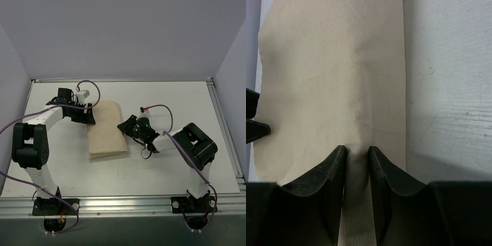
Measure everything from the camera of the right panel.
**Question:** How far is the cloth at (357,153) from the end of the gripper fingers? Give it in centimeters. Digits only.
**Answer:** 1.6

